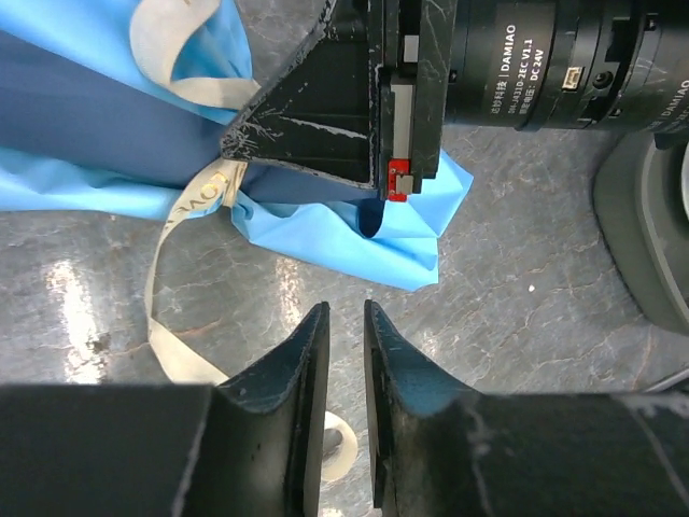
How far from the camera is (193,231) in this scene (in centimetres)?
26.6

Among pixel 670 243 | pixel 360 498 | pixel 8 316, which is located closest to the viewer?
pixel 8 316

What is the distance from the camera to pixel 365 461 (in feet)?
1.068

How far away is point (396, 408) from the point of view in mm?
65

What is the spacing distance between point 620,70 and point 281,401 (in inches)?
5.71

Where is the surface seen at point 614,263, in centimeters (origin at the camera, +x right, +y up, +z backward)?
(28.4, -0.3, -45.0)

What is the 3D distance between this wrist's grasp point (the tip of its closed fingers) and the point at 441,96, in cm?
8.0

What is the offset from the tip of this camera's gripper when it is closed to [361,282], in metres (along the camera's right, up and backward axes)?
(0.010, 0.002, -0.169)

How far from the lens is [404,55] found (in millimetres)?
143

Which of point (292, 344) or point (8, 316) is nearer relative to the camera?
point (292, 344)

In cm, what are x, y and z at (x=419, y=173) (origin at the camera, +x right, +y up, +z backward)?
(2.6, 3.3, -16.0)

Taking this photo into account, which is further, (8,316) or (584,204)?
(584,204)

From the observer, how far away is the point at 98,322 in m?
0.245

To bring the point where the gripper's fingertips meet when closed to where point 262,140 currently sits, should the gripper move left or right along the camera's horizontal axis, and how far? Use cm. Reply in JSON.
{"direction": "left", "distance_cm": 3.8}

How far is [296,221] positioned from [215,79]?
8.5 centimetres

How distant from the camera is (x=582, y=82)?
0.137 meters

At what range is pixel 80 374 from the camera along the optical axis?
241 millimetres

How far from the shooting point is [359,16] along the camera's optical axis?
14.1cm

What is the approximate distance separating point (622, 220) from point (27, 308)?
475 millimetres

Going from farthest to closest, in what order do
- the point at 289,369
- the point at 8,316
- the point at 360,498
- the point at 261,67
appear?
the point at 360,498, the point at 261,67, the point at 8,316, the point at 289,369

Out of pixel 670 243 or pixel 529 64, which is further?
pixel 670 243

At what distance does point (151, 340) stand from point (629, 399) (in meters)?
0.269

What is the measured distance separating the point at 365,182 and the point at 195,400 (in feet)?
0.515

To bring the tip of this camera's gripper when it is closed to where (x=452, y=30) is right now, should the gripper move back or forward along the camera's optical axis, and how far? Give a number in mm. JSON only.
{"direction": "back", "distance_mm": 25}

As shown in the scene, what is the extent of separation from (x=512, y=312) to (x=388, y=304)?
0.135m

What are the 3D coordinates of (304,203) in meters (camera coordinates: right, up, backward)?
(-0.026, 0.033, -0.240)

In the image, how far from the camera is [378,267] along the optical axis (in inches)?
11.07
